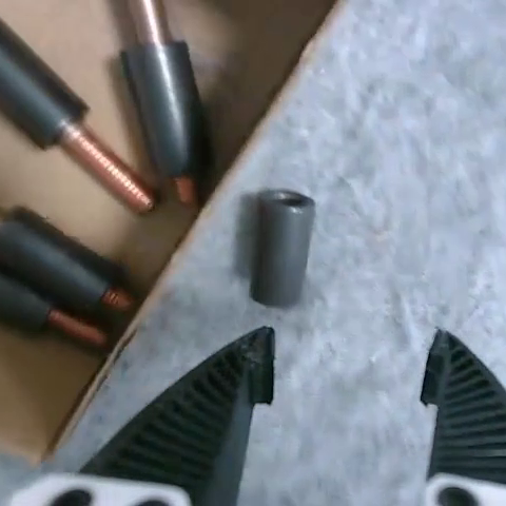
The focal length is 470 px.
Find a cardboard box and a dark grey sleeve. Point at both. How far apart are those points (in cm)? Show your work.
Cardboard box: at (4, 391), depth ≈ 14.2 cm
Dark grey sleeve: at (280, 246), depth ≈ 15.2 cm
Difference across the image ≈ 9.3 cm
Depth difference = 15.2 - 14.2 = 1.0 cm
Distance = √(difference across the image² + depth difference²) = √(9.3² + 1.0²) = 9.4 cm
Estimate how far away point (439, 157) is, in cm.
14.9
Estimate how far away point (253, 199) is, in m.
0.16
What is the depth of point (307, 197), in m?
0.15
